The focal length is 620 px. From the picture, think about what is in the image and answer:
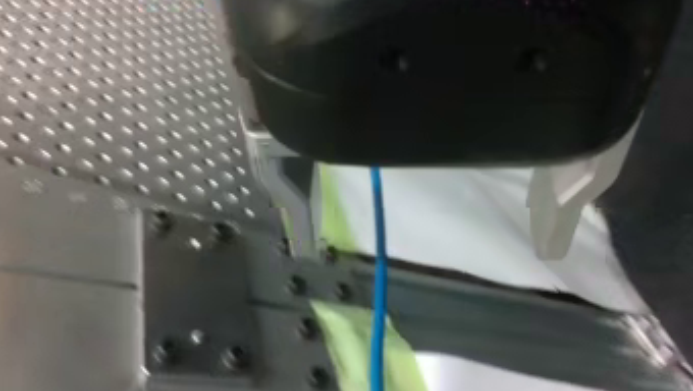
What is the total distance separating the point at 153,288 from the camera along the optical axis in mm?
291

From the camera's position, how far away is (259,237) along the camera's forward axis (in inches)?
14.16

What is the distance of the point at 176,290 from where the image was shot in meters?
0.296

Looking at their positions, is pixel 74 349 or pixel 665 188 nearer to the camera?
pixel 74 349

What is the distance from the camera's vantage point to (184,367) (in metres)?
0.264

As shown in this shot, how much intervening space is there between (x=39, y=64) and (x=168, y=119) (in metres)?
0.078

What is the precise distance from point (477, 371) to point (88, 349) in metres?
0.216

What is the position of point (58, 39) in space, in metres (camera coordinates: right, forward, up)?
(-0.187, 0.418, 0.101)

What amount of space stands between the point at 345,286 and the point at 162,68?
0.216 metres

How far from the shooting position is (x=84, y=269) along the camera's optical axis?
286 millimetres

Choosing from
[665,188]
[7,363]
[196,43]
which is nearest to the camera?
[7,363]

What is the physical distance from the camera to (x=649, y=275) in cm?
54.4

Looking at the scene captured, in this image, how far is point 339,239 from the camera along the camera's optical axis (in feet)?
1.296

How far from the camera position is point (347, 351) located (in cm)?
31.9

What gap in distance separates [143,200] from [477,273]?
0.786 ft

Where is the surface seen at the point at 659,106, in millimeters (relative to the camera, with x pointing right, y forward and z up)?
(314, 610, 89)

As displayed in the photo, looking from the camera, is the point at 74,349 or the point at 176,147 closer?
the point at 74,349
